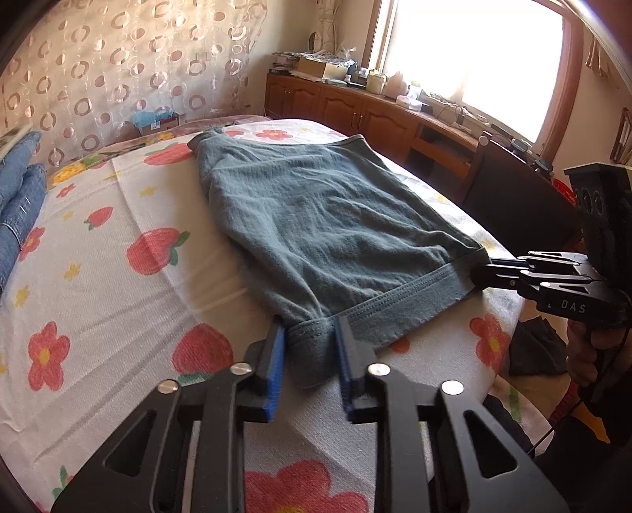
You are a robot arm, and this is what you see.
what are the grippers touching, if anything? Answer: the jaws in front are at a corner of the blue-grey garment, and the gripper on the right is at its other edge.
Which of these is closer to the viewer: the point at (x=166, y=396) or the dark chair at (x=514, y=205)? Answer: point at (x=166, y=396)
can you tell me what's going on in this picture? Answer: a blue-grey piece of clothing is laid out on a bed with a strawberry and flower print sheet, with one gripper in the foreground and another held by a person on the right, near a window and wooden cabinets.
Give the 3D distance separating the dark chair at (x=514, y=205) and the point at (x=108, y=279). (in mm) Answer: 850
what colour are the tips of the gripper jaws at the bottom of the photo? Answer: blue on the inner sides, with black
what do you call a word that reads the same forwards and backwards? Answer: a palindrome
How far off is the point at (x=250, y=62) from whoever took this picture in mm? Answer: 1460
